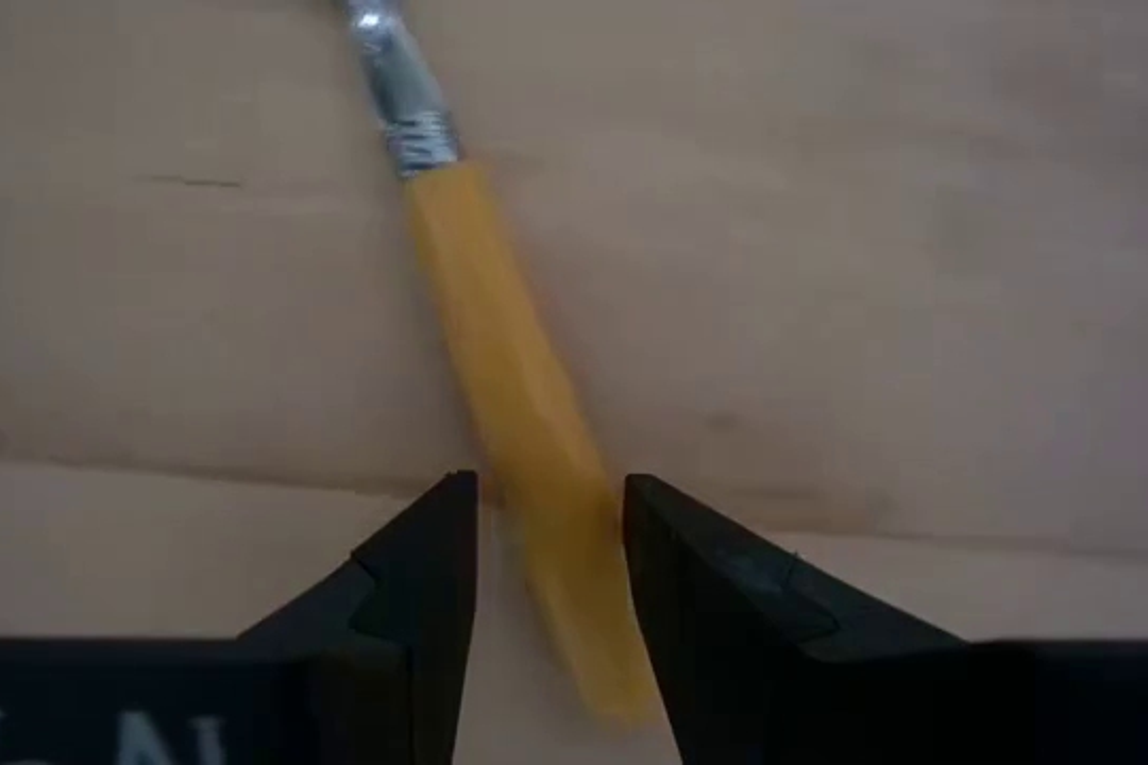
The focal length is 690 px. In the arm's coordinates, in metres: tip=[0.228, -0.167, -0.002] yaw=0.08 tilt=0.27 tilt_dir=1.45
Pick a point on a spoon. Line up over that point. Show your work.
Spoon: pixel (502, 364)
Going straight down, the gripper lands at: (559, 507)
Gap right in the picture ≈ -0.009 m
Gap up in the picture ≈ 0.023 m
Picture right, in the arm's axes = (cos(yaw), sin(yaw)) = (cos(0.08), sin(0.08)) = (0.997, 0.080)
Picture up, in the arm's axes = (-sin(yaw), cos(yaw)) = (-0.080, 0.997)
Move = gap right * picture right + gap up * picture up = -0.009 * (0.997, 0.080) + 0.023 * (-0.080, 0.997) = (-0.011, 0.022) m
New position = tip + move = (0.228, -0.167) + (-0.011, 0.022) = (0.217, -0.145) m
Distance to move = sqrt((-0.011)^2 + 0.022^2) = 0.025 m
Lined up before the move (within 0.02 m)? 0.025 >= 0.02, so no
